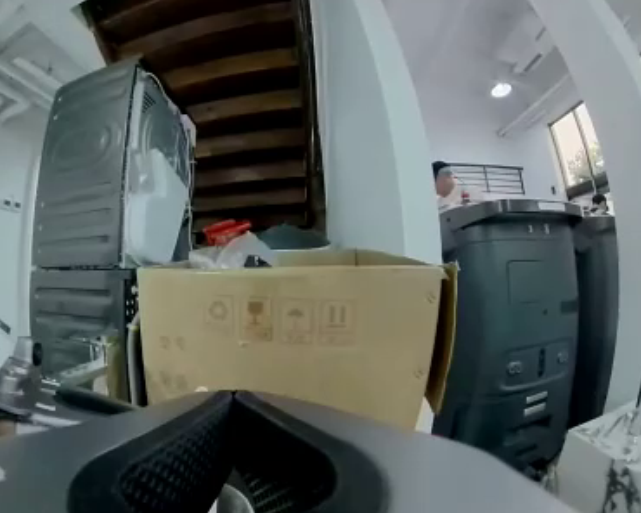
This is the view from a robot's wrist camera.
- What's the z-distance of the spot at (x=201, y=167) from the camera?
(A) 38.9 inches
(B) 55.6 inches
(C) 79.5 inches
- C
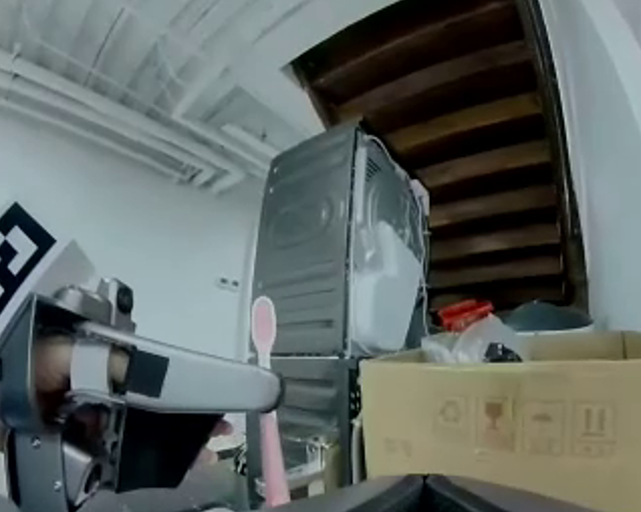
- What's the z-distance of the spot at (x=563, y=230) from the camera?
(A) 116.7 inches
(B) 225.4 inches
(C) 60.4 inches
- C
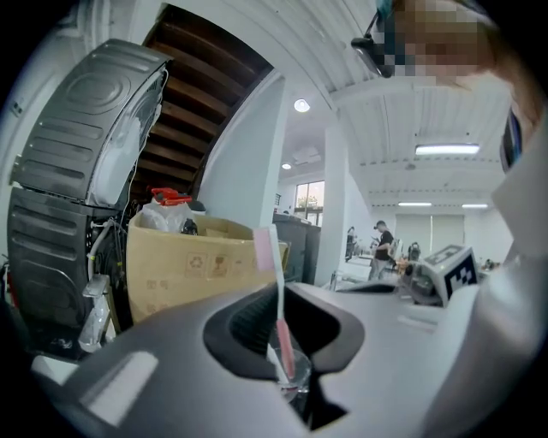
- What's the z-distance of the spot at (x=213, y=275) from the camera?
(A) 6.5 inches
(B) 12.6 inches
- B
